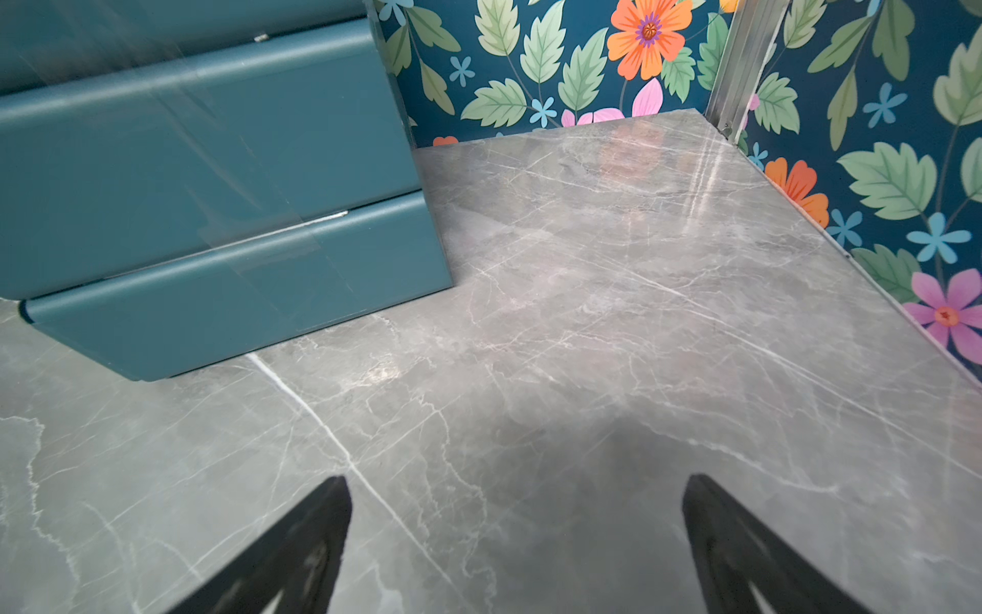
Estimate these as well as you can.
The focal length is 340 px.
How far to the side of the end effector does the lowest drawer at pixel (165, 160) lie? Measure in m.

Left 0.148 metres

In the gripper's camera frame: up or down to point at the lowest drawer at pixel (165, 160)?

Up

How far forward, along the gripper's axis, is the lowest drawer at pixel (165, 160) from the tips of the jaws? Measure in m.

0.095 metres

